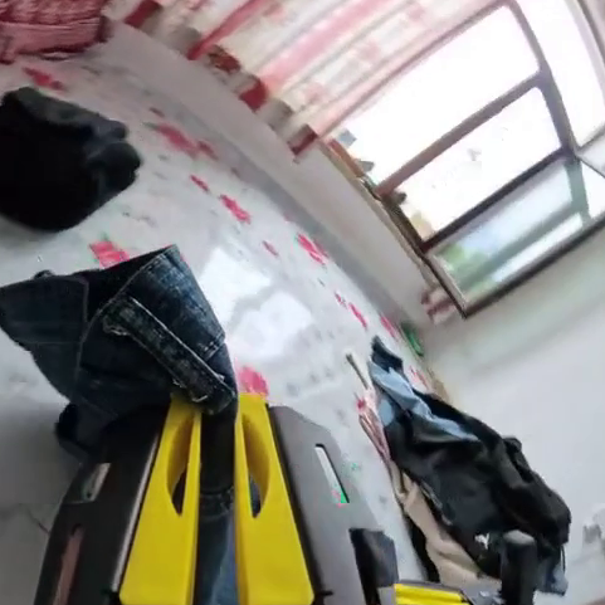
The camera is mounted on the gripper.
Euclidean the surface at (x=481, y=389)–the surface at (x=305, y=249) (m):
1.60
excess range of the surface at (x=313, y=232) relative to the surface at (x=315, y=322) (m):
0.99
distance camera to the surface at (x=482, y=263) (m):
2.75
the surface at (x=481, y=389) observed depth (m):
2.35
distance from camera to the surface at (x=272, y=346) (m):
0.86
